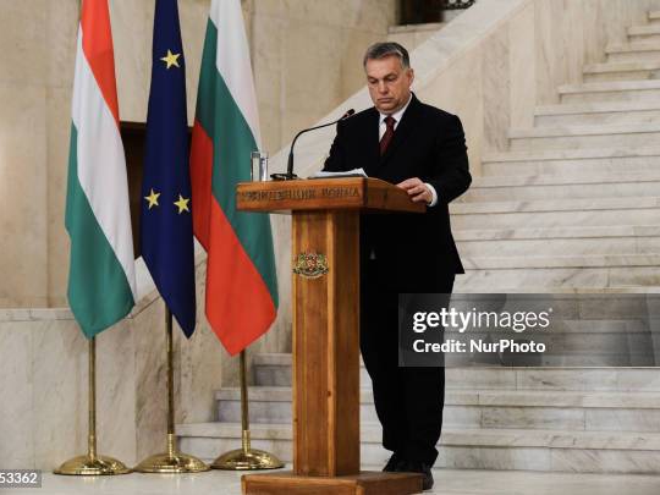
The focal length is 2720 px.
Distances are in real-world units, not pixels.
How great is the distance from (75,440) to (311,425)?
335 centimetres

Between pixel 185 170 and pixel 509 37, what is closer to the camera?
pixel 185 170

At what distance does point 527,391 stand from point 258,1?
10.8 metres

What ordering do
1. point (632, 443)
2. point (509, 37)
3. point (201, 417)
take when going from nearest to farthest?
point (632, 443), point (201, 417), point (509, 37)

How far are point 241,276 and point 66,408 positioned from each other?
1.03 m

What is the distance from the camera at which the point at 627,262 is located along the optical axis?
14.5 metres

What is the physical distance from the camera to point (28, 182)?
1892 centimetres

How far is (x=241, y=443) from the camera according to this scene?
41.8 ft

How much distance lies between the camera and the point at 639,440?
11313 millimetres

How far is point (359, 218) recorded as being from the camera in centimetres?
1025

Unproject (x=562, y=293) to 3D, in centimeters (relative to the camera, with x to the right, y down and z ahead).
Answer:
(116, 23, 1356)

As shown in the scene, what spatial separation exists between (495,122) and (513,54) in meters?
0.65

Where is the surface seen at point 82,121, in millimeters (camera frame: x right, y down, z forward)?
(-1107, -563, 12175)

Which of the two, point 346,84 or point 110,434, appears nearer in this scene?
point 110,434

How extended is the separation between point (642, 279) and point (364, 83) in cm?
1128

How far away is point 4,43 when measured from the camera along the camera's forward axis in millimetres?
18553

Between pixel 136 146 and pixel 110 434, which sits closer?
pixel 110 434

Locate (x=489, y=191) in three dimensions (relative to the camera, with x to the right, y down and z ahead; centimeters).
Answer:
(100, -35, 1699)

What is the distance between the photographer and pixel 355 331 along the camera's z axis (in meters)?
9.62

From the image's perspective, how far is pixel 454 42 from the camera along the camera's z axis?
17.6 meters

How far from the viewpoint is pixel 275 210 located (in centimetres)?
945

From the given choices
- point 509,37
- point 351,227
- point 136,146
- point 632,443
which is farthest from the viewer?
point 136,146

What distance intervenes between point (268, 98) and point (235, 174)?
1069 cm
